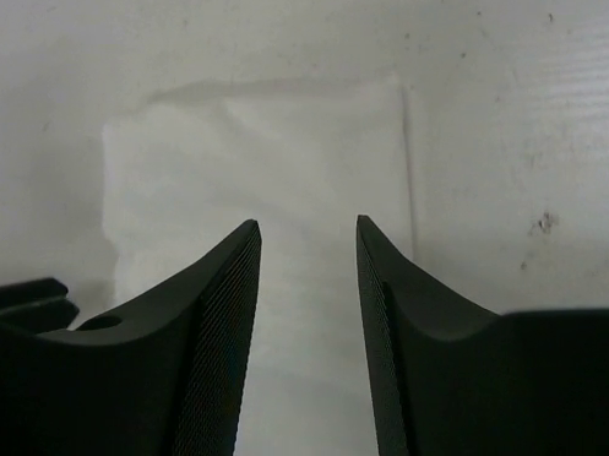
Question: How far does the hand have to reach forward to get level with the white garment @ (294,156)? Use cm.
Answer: 7.6 cm forward.

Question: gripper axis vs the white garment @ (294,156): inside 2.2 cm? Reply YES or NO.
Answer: NO

